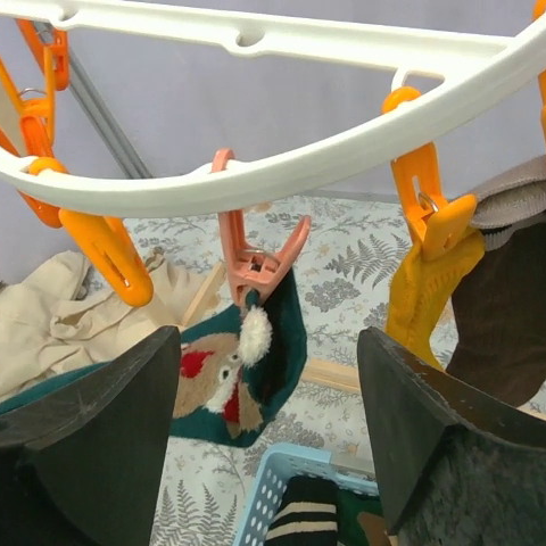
1. Which would survive longer if the image were gradually cropped from the right: the clipped brown sock seen at 536,313 or the orange clip seen at 438,218?
the orange clip
2. Looking at this photo, which side of the clipped brown sock seen at 536,313 holds the orange clip seen at 438,218, left or right?
left
